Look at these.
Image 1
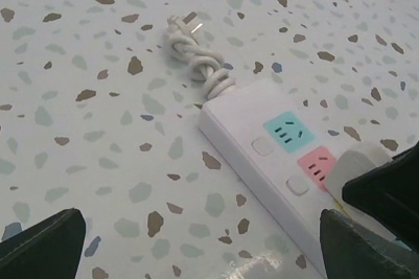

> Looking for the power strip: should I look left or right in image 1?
right
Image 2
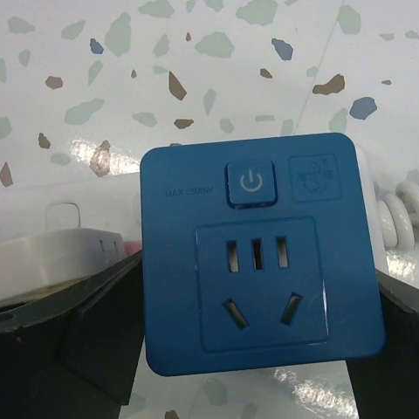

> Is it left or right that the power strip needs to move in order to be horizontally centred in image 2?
right
